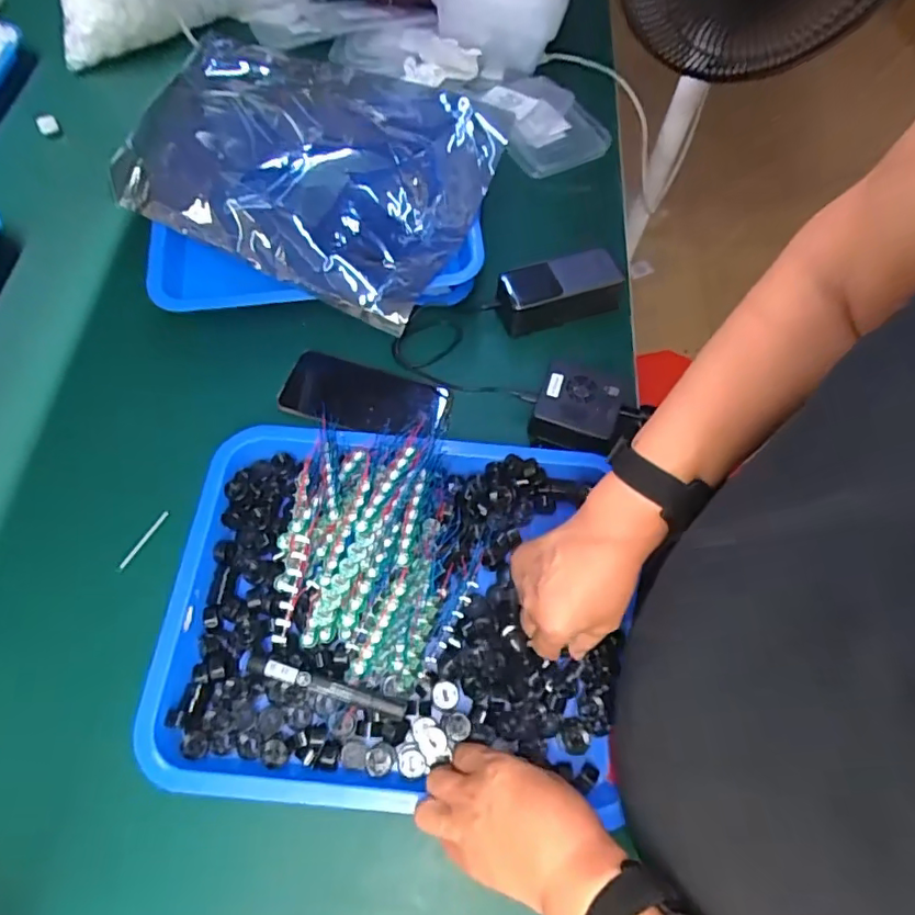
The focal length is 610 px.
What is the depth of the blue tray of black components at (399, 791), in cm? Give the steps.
Edges: (131, 736), (606, 739)
Actual span ≈ 38.8 cm
Span in pixels = √((606 − 131)² + (739 − 736)²) = 475 px
Distance = focal length × actual span ÷ span in pixels = 610 × 38.8 ÷ 475 = 49.8 cm
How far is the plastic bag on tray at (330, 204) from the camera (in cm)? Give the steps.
Edges: (163, 90), (466, 232)
Actual span ≈ 33.3 cm
Span in pixels = √((466 − 163)² + (232 − 90)²) = 335 px
Distance = focal length × actual span ÷ span in pixels = 610 × 33.3 ÷ 335 = 60.6 cm
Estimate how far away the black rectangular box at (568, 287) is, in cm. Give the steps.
Edges: (497, 309), (623, 274)
Actual span ≈ 14.1 cm
Span in pixels = √((623 − 497)² + (309 − 274)²) = 131 px
Distance = focal length × actual span ÷ span in pixels = 610 × 14.1 ÷ 131 = 65.7 cm
